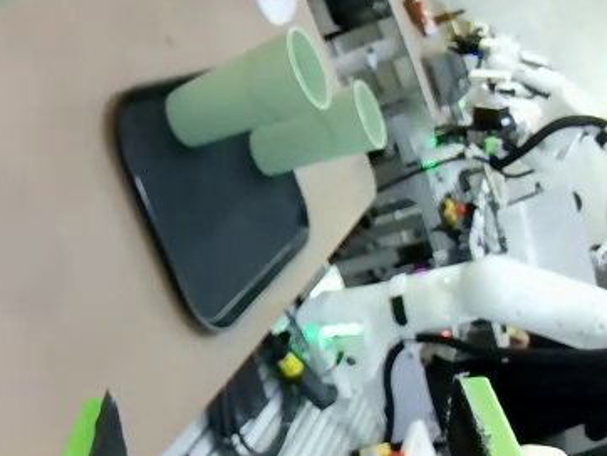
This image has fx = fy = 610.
Operator: Is the black tray at pixel x=227, y=223 located up or down from the cup, as seen in the picture?
Robot: down
Operator: Does the cup stay within the width that fits between gripper fingers opened to 20 cm?
Robot: yes
